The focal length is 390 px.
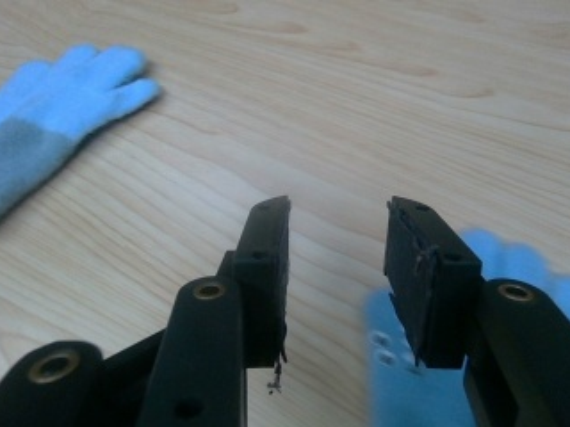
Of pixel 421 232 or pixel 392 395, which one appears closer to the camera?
pixel 421 232

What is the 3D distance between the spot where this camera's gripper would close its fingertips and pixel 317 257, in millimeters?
59

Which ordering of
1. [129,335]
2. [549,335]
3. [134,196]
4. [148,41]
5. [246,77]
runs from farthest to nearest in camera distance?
[148,41], [246,77], [134,196], [129,335], [549,335]

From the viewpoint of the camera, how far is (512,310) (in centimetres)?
6.4

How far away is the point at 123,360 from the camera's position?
0.066 m

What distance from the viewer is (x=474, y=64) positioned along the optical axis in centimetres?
21.6

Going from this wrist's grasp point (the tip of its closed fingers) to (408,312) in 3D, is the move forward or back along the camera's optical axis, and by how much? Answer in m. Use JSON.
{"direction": "back", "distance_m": 0.027}

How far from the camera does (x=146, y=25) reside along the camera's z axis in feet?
0.833

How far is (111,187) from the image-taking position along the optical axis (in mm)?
195

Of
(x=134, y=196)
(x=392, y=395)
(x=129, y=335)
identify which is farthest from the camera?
(x=134, y=196)

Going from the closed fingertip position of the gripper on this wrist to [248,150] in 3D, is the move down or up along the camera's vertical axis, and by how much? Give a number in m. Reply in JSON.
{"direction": "up", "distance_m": 0.039}

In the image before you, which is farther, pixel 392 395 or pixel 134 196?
pixel 134 196

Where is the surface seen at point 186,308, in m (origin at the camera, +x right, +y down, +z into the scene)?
(-0.017, 0.017, 0.068)

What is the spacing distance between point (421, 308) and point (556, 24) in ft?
0.802

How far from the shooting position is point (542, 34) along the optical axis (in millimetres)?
224

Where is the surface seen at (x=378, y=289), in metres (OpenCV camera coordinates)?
(0.039, 0.031, 0.160)

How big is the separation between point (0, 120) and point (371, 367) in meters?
0.218

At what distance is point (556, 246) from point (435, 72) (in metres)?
0.113

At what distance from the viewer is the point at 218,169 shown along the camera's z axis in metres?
0.195

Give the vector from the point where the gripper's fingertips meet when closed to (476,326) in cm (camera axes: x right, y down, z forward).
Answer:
(2.2, 1.4, -4.2)

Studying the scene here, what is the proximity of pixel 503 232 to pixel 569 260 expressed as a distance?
0.028 m

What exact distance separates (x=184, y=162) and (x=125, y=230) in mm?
44

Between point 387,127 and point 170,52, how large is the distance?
141 millimetres

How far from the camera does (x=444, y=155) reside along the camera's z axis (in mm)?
189

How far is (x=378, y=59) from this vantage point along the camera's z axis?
0.223m

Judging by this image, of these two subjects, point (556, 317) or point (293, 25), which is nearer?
point (556, 317)

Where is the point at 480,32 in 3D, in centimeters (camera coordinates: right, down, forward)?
(11.9, -11.0, 22.9)
